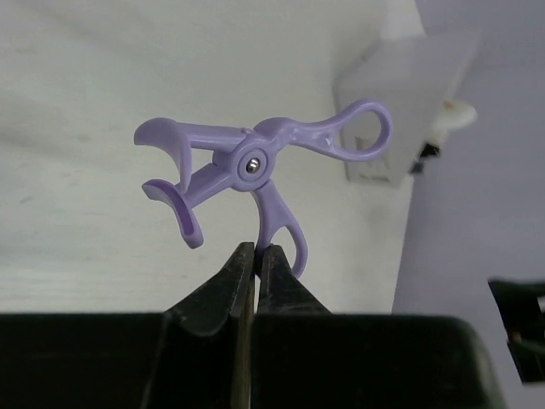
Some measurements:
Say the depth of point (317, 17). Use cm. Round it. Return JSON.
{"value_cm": 39}
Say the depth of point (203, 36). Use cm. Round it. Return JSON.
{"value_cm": 26}
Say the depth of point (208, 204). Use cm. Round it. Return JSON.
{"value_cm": 29}
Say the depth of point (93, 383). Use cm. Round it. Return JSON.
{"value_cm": 3}
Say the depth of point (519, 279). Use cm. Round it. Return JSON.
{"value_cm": 77}
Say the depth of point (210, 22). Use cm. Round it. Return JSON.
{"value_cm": 27}
